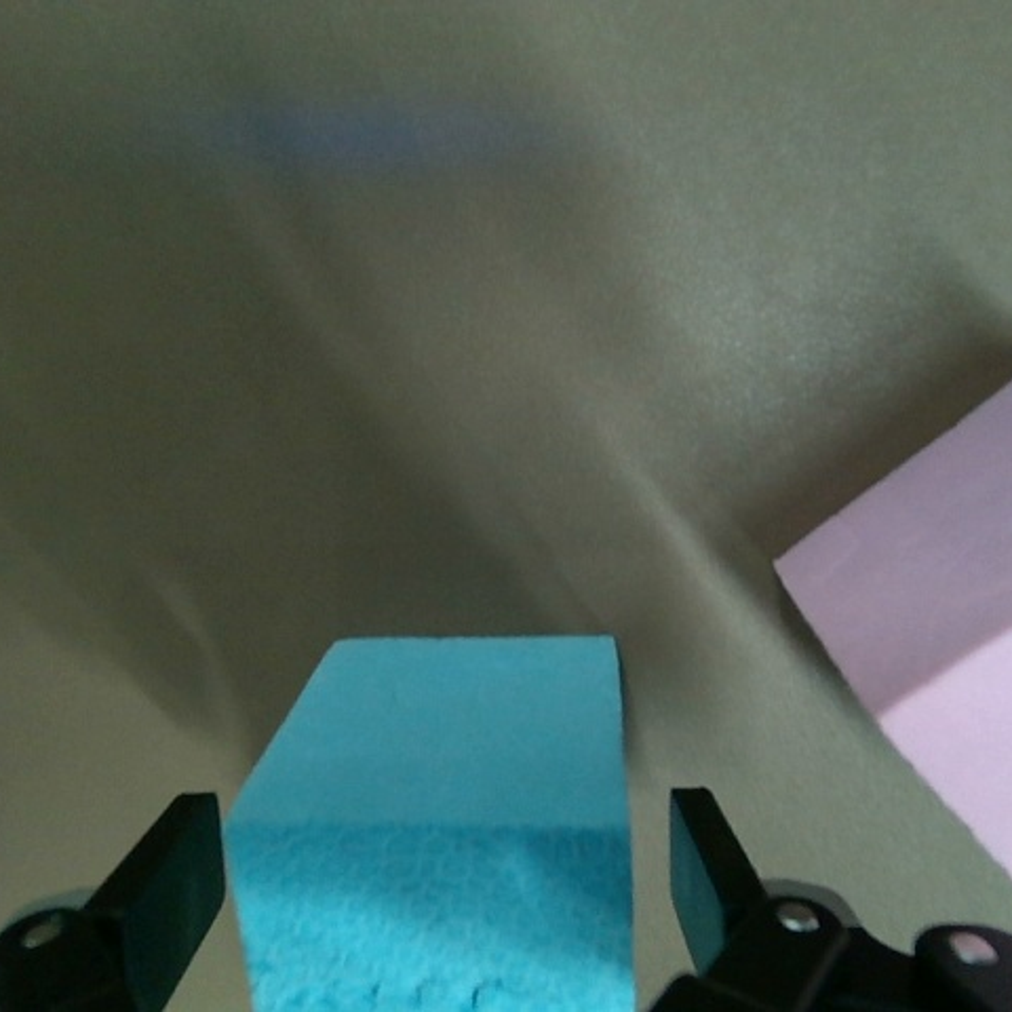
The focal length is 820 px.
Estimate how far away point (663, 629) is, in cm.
16.4
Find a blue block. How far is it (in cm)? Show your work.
Location: (426, 838)
Endpoints: (226, 828), (627, 823)
Span in pixels = √((627 - 226)² + (828 - 823)²) = 401 px
Actual span ≈ 5.6 cm
Depth = focal length × actual span / span in pixels = 820 × 5.6 / 401 = 11.5 cm
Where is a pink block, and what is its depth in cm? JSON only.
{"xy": [985, 595], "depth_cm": 10.7}
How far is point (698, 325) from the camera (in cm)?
14.8
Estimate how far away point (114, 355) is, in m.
0.160
